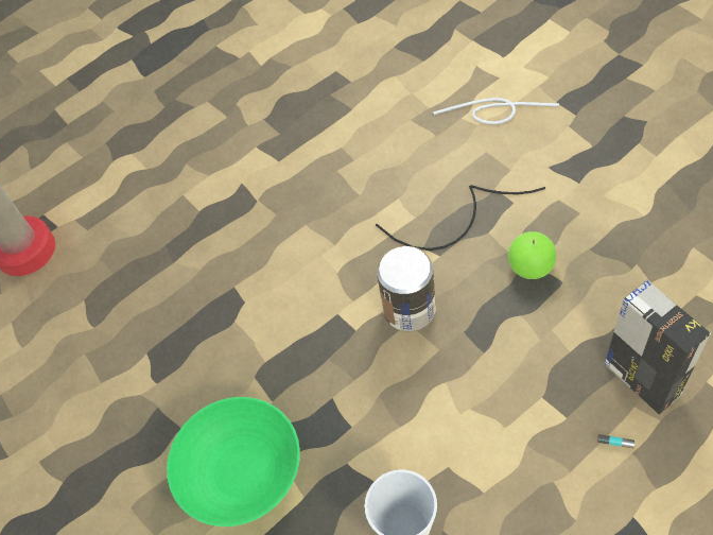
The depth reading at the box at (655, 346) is 1.00m.
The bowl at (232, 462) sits 1.12m from the camera.
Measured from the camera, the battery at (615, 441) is 1.07m away.
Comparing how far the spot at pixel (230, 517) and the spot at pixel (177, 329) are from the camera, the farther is the spot at pixel (177, 329).
